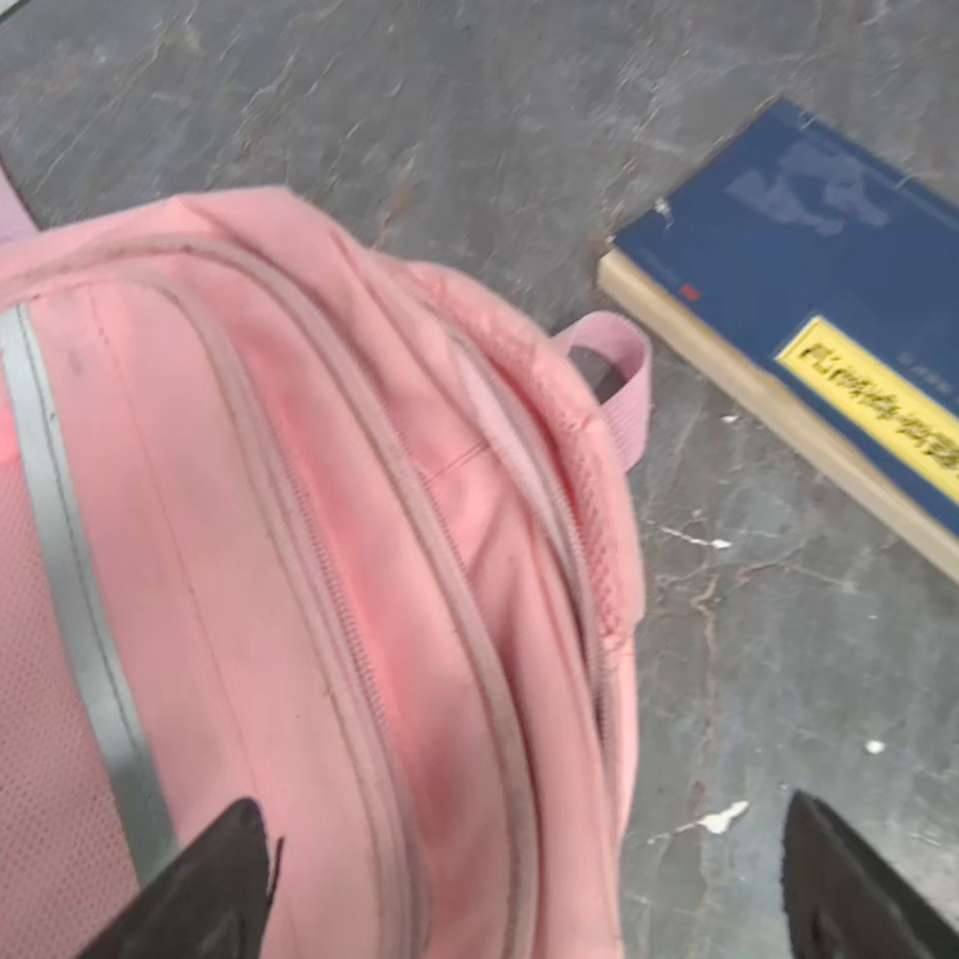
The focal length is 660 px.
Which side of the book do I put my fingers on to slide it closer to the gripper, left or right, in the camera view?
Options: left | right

right

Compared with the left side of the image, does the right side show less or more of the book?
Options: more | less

more

